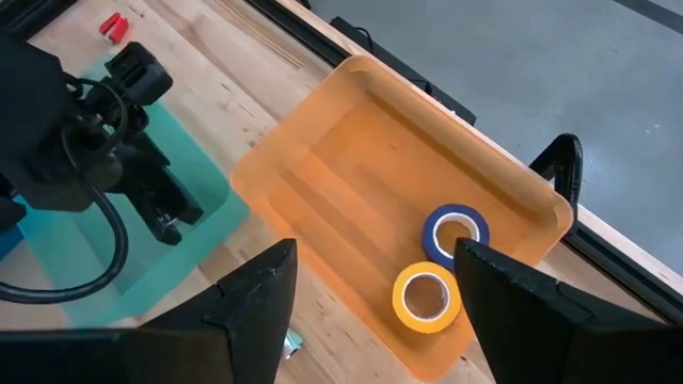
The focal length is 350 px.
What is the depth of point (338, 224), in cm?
36.8
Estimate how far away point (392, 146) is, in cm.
38.4
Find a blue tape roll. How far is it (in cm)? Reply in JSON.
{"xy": [461, 213], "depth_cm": 33.1}
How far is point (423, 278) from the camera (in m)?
0.335
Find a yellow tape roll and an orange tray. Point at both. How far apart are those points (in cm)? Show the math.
Yellow tape roll: at (432, 324), depth ≈ 30.1 cm
Orange tray: at (368, 159), depth ≈ 38.4 cm
Offset across the image ≈ 16.0 cm
Depth offset = 38.4 − 30.1 = 8.3 cm
Straight-line distance = √(offset across the image² + depth offset²) = √(16.0² + 8.3²) = 18.0 cm
